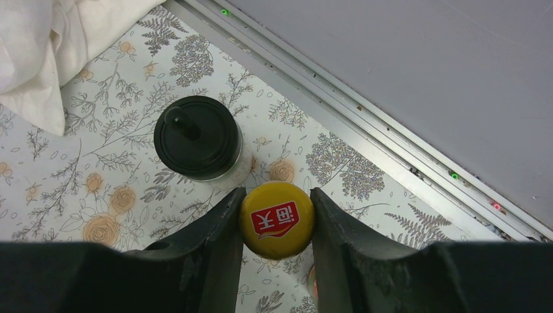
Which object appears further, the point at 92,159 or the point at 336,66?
the point at 336,66

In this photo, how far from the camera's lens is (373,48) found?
294 mm

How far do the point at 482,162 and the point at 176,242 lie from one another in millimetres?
368

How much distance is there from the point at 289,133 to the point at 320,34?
12.2cm

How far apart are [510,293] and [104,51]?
0.418 m

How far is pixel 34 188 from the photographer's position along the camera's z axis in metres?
0.310

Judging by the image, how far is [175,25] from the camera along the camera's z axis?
34.7cm

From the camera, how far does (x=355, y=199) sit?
30.7 centimetres

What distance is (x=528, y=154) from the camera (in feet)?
0.902

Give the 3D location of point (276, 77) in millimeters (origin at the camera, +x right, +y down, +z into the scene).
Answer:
(-3, -101, 349)

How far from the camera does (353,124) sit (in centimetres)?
34.8

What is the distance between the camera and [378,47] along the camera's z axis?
0.943ft

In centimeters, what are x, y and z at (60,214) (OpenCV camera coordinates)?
(-23.9, 6.0, 30.5)

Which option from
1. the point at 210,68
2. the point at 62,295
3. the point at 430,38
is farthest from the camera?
the point at 210,68

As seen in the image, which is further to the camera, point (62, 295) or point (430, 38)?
point (430, 38)

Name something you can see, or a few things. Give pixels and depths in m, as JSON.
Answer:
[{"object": "sauce bottle", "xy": [276, 220], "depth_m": 0.115}]

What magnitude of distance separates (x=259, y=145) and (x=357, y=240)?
0.246m

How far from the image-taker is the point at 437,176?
13.34 inches
